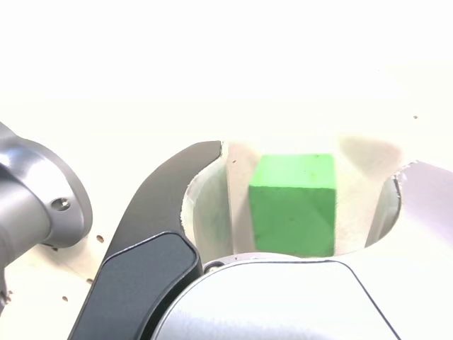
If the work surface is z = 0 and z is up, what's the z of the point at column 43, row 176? 0.7 inches
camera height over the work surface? 6.1 inches
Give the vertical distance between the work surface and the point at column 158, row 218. 3.9 inches
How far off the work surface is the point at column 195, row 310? 4.8 inches
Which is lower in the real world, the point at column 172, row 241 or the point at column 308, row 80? The point at column 308, row 80
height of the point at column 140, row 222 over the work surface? 4.0 inches
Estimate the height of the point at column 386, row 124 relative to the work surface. 0.0 inches
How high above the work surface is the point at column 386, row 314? 4.5 inches
